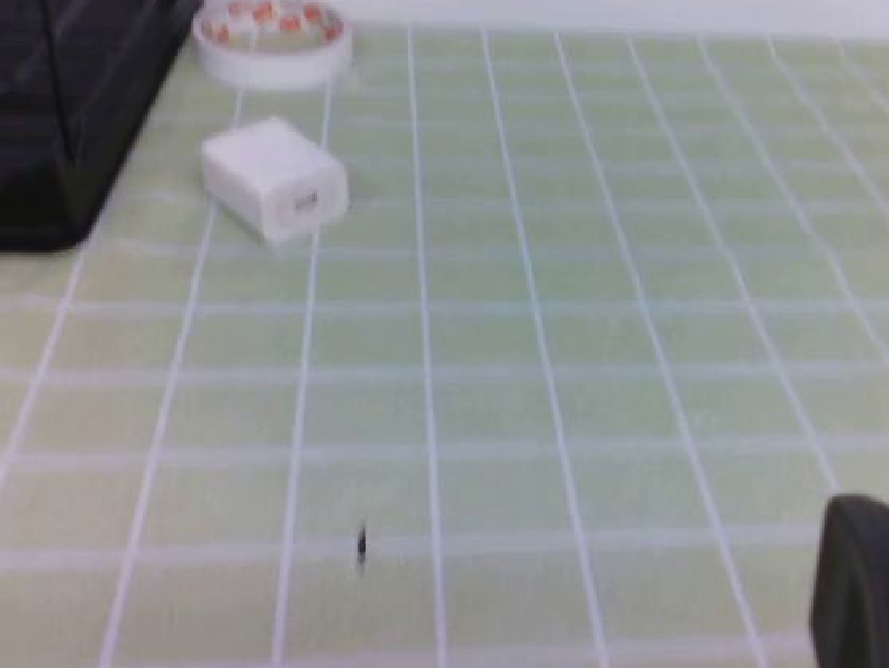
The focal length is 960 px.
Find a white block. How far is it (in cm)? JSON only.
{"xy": [266, 172], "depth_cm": 43.7}
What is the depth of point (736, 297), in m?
0.442
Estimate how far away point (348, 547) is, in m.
0.318
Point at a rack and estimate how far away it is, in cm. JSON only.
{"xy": [97, 10], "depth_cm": 56.8}
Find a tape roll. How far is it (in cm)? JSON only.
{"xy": [260, 42], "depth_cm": 60.1}
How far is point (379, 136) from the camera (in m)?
0.527
